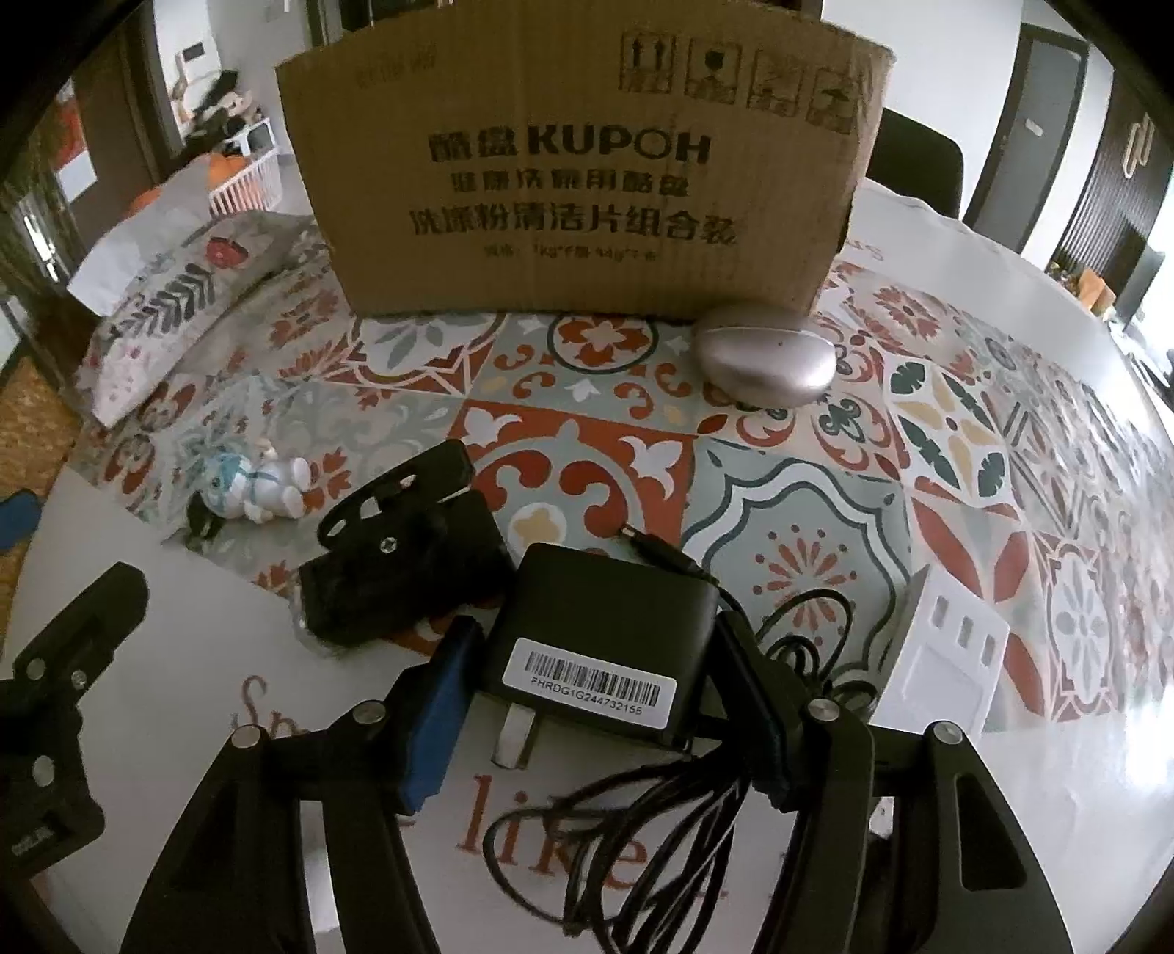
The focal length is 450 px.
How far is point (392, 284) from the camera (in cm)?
18.9
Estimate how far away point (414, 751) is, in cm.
6.4
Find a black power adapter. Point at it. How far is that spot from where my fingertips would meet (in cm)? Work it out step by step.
Where the fingertips would meet: pixel (597, 630), depth ≈ 12.9 cm
Black power adapter: pixel (596, 641), depth ≈ 9.6 cm
Ahead = object depth − fingertip depth = 9.6 − 12.9 = -3.3 cm
Right of the fingertips ≈ 0.0 cm
Down from the fingertips ≈ -0.7 cm
Straight-line distance = √(ahead² + right² + down²) = √((-3.3)² + 0.0² + (-0.7)²) = 3.4 cm
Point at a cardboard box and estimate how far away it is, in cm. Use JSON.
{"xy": [637, 157], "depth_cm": 12.7}
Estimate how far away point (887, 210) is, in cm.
32.2
